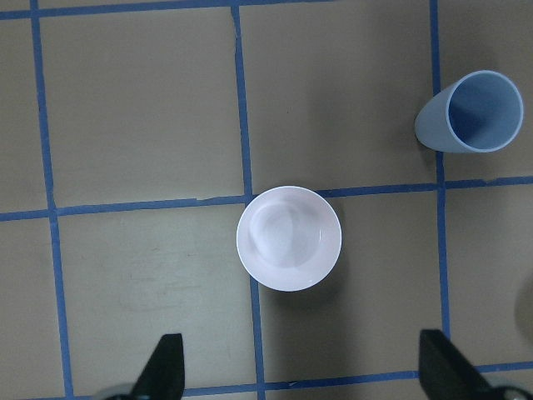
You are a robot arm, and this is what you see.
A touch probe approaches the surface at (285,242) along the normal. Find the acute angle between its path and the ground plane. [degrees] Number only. 88
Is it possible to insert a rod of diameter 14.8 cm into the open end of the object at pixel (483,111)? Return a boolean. False
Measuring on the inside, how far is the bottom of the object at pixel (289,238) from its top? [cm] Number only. 4.1
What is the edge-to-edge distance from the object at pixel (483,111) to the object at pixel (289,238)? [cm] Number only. 12.9
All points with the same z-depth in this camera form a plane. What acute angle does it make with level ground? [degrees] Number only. 3
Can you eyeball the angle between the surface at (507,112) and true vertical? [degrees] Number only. 10
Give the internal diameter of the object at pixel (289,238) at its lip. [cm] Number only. 11.3
